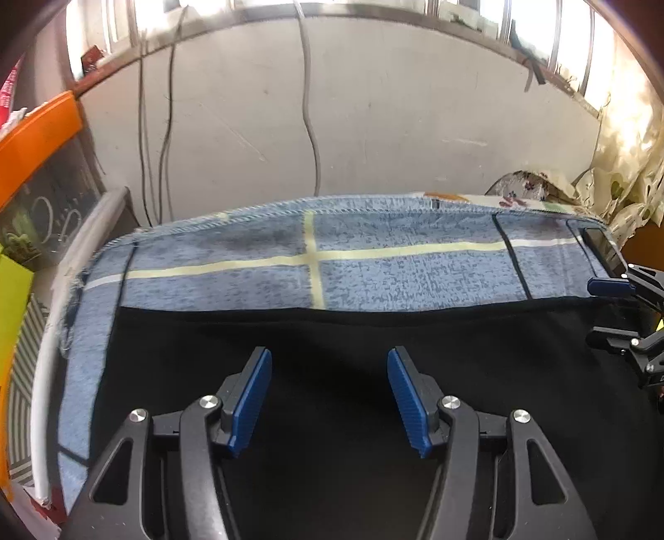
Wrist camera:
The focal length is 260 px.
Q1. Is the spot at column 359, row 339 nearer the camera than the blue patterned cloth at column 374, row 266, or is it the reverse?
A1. The spot at column 359, row 339.

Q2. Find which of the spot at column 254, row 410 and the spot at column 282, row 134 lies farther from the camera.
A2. The spot at column 282, row 134.

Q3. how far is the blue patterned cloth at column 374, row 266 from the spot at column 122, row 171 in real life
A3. 41.7 cm.

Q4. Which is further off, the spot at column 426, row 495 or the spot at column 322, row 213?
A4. The spot at column 322, row 213.

